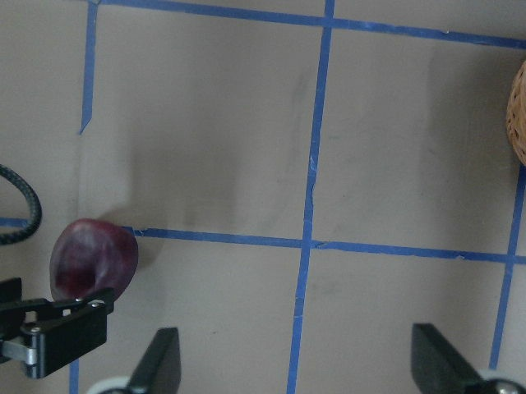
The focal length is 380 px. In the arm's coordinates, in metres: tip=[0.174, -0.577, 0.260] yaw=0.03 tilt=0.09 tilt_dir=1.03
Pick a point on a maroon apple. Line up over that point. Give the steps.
Maroon apple: pixel (95, 254)
Going straight down, the gripper lands at: (265, 240)
Error right in the picture ~ -0.163 m
Error up in the picture ~ 0.000 m
Picture right, in the arm's axes = (cos(yaw), sin(yaw)) = (cos(0.03), sin(0.03)) = (1.000, 0.030)
Picture up, in the arm's axes = (-sin(yaw), cos(yaw)) = (-0.030, 1.000)
Move = error right * picture right + error up * picture up = -0.163 * (1.000, 0.030) + 0.000 * (-0.030, 1.000) = (-0.163, -0.005) m
Target = tip + move = (0.174, -0.577) + (-0.163, -0.005) = (0.011, -0.582) m
Distance to move = sqrt((-0.163)**2 + (-0.005)**2) = 0.163 m
Lined up to begin with (within 0.02 m)? 0.163 >= 0.02, so no
